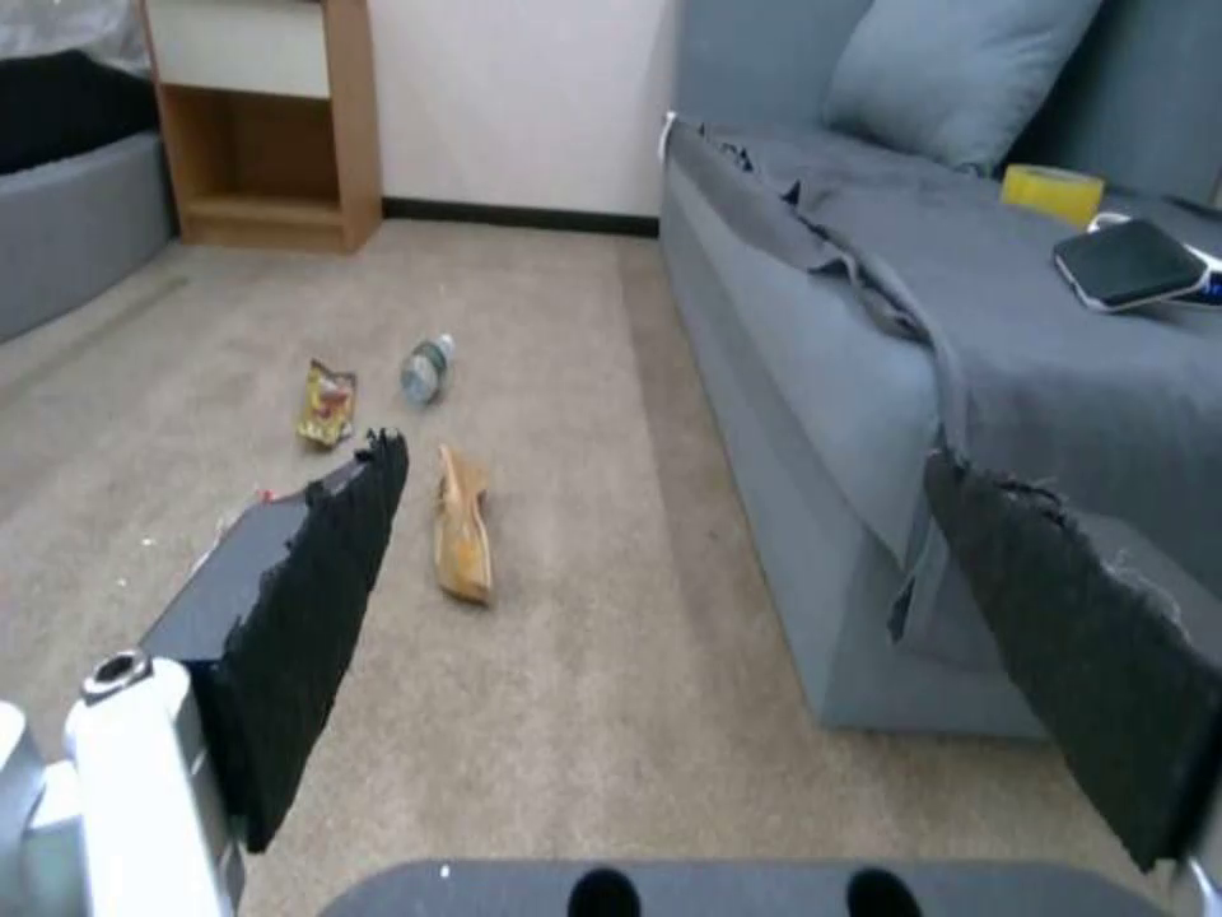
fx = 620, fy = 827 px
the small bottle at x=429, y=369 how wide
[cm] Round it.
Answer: Looks like 8cm.
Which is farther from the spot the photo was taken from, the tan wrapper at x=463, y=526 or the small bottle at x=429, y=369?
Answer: The small bottle is further away.
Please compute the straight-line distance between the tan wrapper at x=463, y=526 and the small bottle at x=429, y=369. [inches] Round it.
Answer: It comes to 14in.
